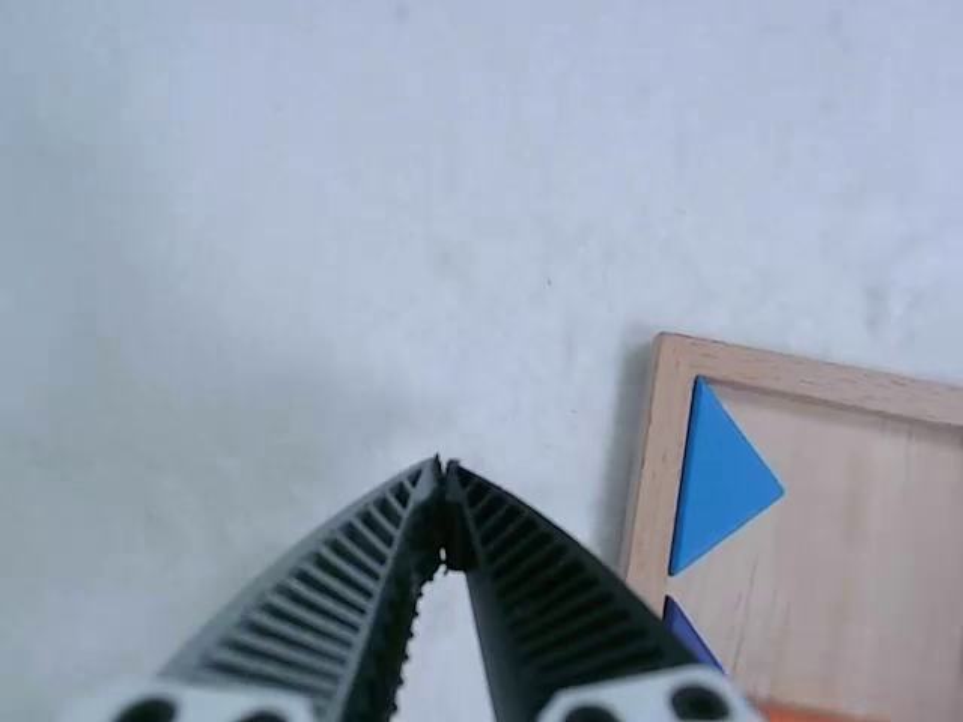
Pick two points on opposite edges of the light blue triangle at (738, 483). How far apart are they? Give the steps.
True size ≈ 2.3 cm
Opposite edges: (682, 476), (783, 489)
Apparent size = √((783 − 682)² + (489 − 476)²) = 102 px
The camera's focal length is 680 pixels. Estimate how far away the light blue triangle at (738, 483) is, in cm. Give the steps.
Depth = focal length × true size / apparent size = 680 × 2.3 / 102 = 15.3 cm
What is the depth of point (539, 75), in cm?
17.0
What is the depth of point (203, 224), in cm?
16.5
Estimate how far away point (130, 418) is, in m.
0.160
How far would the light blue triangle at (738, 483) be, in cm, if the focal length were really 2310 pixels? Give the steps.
Depth = focal length × true size / apparent size = 2310 × 2.3 / 102 = 52.1 cm
